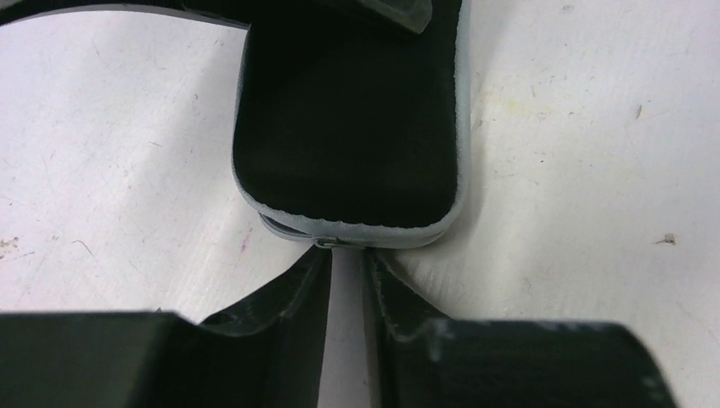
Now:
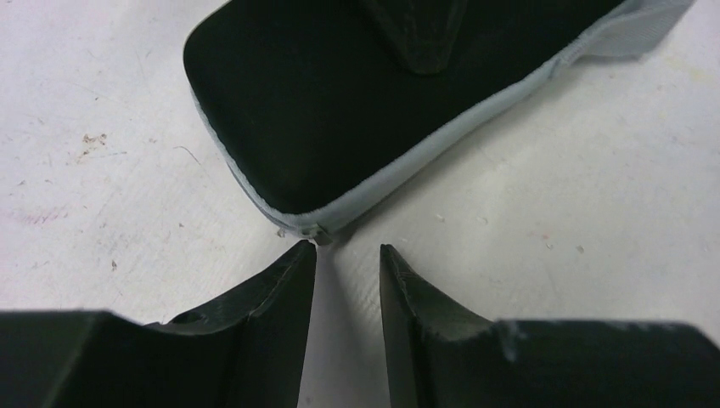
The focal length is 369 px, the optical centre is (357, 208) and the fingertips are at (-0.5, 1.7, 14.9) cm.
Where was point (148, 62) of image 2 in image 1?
[52, 163]
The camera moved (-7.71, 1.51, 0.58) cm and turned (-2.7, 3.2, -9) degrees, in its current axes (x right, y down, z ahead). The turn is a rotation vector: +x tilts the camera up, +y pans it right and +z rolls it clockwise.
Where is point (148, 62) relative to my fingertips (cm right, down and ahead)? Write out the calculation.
In image 1: (52, 163)
Lens distortion: small
Without the rotation = (52, 163) rotated by (2.7, -3.2, 9) degrees = (25, 91)
Disparity in x = 25 - 148 = -123 px
Pixels from centre = 25 - 357 = -332 px
Depth = (focal length * move right - pixels from centre * move ahead) / disparity = (369 * (-7.71) - (-332) * 0.58) / (-123) = (-2844.99 - (-192.56)) / (-123) = -2652.43 / (-123) = 21.6 cm
Right of the camera ~ -12.5 cm
Down from the camera ~ -8.6 cm
From the fingertips = (right, down, depth) - fingertips = (-12.5, -8.6, 21.6) - (-0.5, 1.7, 14.9) = (-12.0, -10.3, 6.7) cm
Between the fingers? no
